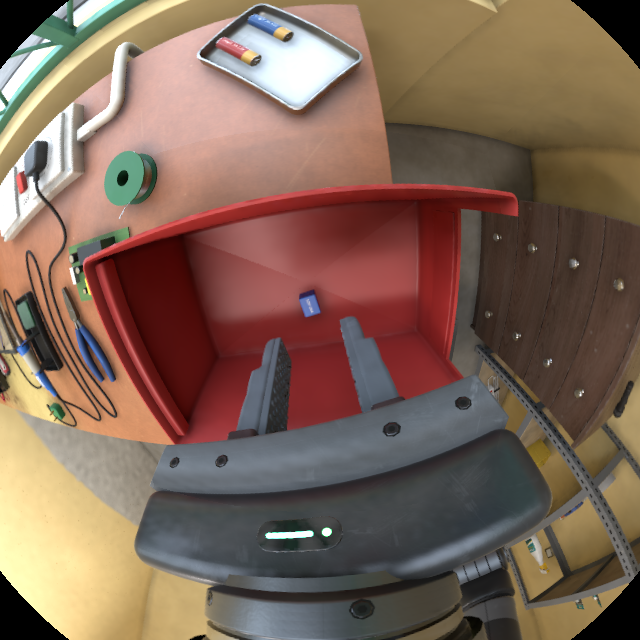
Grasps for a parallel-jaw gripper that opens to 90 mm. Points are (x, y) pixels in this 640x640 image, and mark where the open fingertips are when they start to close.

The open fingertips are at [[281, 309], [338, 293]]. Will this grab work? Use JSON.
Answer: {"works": true}

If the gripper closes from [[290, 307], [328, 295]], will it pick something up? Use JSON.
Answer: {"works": true}

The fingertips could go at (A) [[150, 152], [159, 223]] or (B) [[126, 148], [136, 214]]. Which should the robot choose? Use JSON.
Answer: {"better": "B", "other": "slips"}

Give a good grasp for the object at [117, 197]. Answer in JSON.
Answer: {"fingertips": [[126, 215], [142, 143]]}

